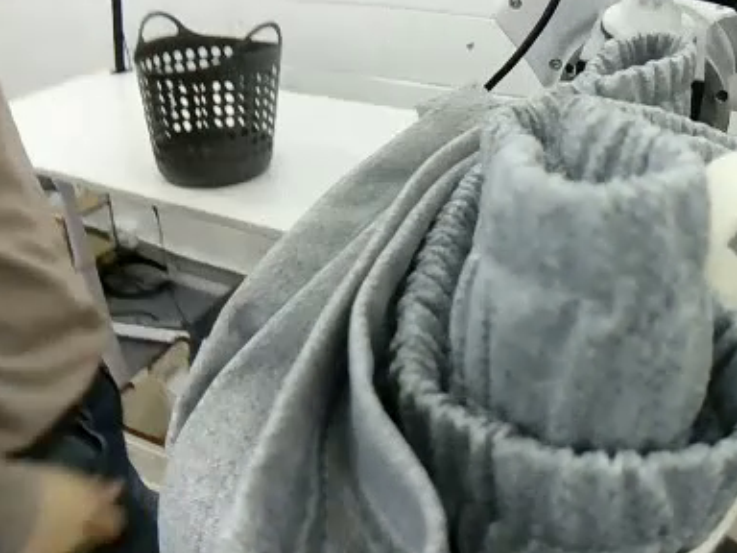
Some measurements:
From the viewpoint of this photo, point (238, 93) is 95.9 cm away.
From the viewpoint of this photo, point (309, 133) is 123.2 cm away.
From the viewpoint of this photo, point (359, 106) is 137.2 cm away.
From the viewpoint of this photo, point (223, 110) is 96.7 cm away.
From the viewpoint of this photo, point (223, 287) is 211.8 cm away.
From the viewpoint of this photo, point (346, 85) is 176.1 cm away.
